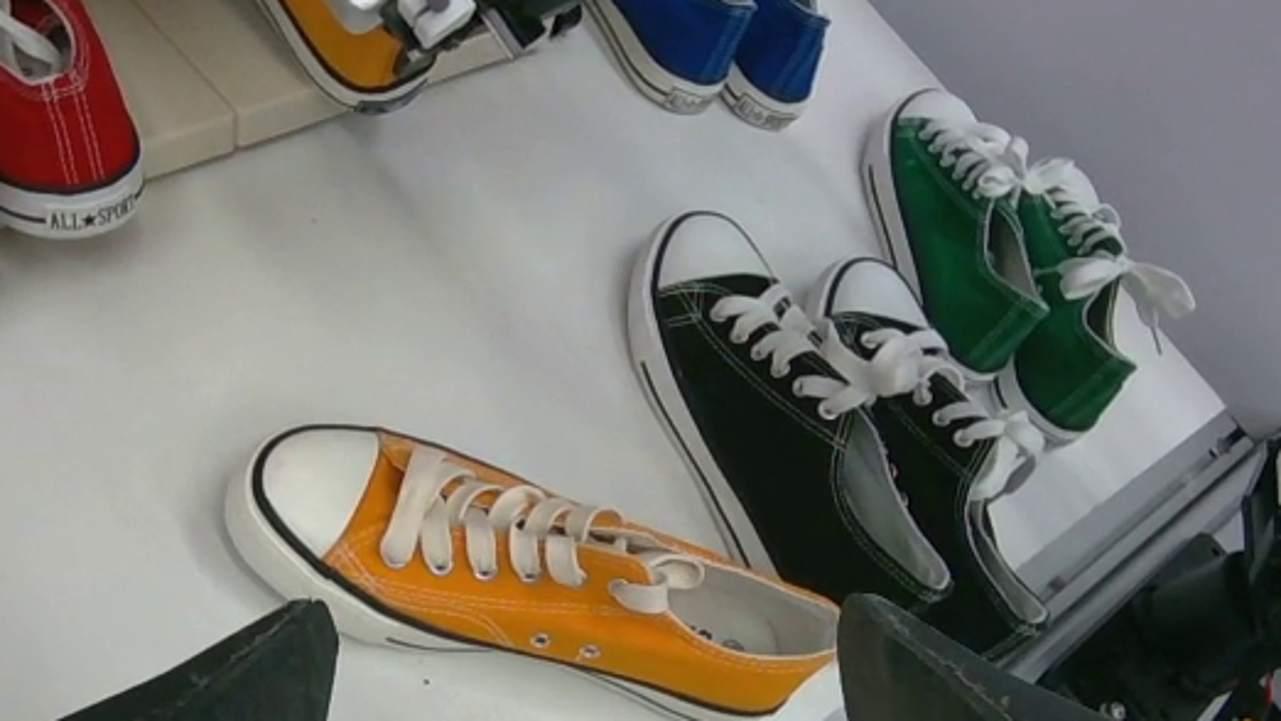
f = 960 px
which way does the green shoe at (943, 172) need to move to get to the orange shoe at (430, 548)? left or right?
left
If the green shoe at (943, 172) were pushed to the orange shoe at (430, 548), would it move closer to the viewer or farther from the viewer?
closer
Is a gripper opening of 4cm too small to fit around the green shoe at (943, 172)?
yes
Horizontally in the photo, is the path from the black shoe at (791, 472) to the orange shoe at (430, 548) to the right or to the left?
left
